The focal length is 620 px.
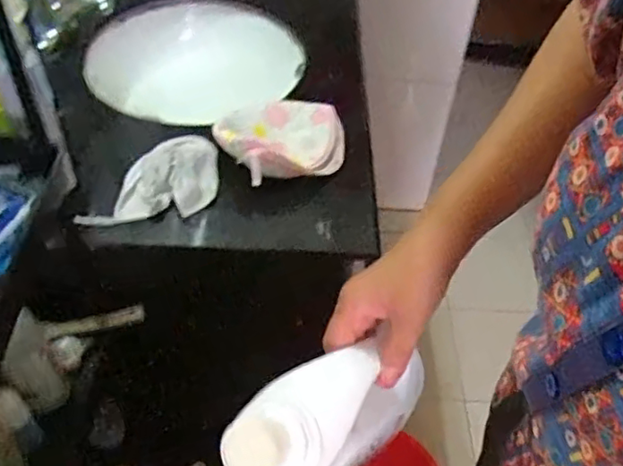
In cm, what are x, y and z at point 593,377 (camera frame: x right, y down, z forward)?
(12.8, 6.6, 26.4)

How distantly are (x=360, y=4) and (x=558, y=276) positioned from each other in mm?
1379

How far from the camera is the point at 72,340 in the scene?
2.709 ft

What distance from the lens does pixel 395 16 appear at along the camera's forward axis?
62.36 inches

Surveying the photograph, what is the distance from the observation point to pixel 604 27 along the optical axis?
0.350 m

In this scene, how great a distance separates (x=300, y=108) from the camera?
985 mm

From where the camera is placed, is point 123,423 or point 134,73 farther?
point 134,73

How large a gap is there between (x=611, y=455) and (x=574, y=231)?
0.105 m

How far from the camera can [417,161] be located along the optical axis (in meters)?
1.751

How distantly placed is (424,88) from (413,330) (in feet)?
4.355

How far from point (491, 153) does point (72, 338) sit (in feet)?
2.021

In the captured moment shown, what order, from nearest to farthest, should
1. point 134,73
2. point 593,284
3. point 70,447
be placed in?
point 593,284 < point 70,447 < point 134,73

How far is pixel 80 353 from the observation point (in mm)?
819

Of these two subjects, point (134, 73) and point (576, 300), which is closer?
point (576, 300)

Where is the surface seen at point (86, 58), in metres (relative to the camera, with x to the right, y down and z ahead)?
(-0.388, -0.293, 1.164)

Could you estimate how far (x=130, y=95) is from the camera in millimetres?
1223

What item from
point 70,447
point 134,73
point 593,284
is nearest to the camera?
point 593,284

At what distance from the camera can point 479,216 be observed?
45.0 centimetres

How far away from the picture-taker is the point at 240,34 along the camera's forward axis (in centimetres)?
133.3

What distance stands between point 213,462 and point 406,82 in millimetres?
1068

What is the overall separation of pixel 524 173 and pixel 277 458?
0.878 feet

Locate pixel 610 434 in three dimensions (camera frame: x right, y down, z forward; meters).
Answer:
(0.131, 0.088, 0.252)

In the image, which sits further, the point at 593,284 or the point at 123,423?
the point at 123,423
